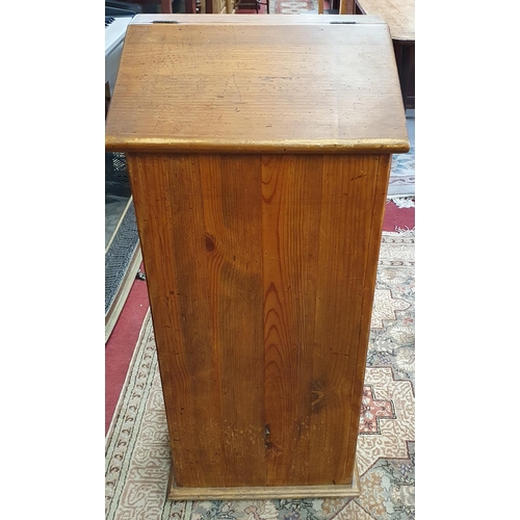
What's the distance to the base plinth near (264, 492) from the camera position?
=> 2.28 m
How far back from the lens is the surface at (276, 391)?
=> 2.10 m
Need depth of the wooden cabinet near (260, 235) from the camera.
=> 1.86 m
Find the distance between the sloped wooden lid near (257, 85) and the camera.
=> 1.84 m
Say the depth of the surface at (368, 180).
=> 1.79 m
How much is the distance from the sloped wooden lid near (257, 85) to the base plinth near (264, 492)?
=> 1.07 m
